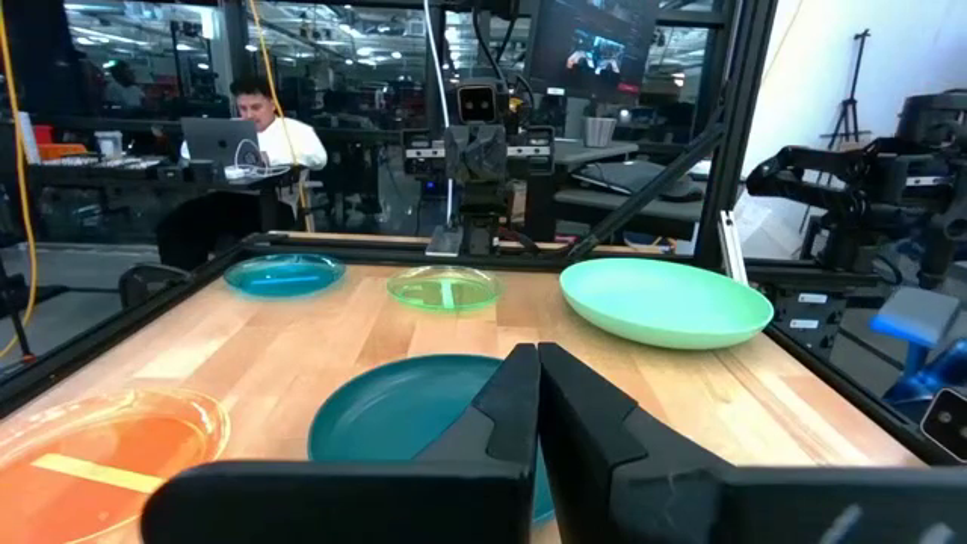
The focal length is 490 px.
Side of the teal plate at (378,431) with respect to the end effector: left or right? I'd say left.
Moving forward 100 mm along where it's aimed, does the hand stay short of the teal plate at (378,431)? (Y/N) Y
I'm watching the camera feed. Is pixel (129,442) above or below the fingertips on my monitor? In the photo, pixel (129,442) is below the fingertips.
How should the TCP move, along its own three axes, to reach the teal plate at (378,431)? Move 95 mm to the left, 184 mm down and 216 mm forward.
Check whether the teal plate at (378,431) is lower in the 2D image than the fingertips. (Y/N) Y.
